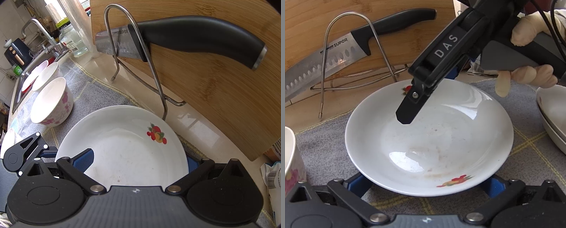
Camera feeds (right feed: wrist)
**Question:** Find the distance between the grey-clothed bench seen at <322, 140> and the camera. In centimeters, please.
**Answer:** 19.0 centimeters

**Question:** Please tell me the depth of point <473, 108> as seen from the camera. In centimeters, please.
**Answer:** 19.3 centimeters

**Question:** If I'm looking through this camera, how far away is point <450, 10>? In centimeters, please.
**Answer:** 24.7 centimeters

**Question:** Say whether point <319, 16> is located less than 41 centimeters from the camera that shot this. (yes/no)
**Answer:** yes

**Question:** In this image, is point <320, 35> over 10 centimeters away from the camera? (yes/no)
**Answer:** yes

